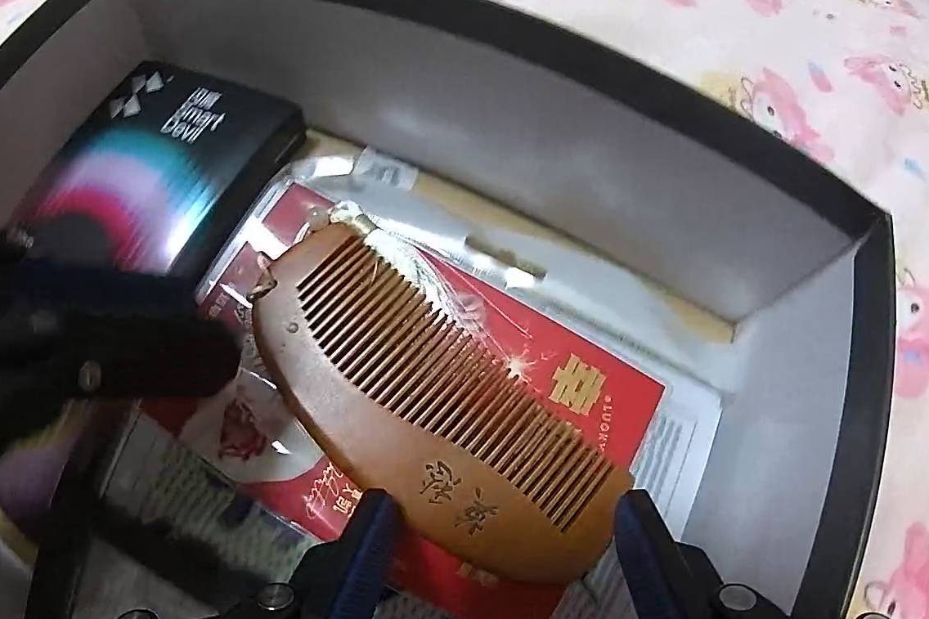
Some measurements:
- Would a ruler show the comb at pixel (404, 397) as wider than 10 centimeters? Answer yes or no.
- No
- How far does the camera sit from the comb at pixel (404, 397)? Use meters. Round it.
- ~0.14 meters
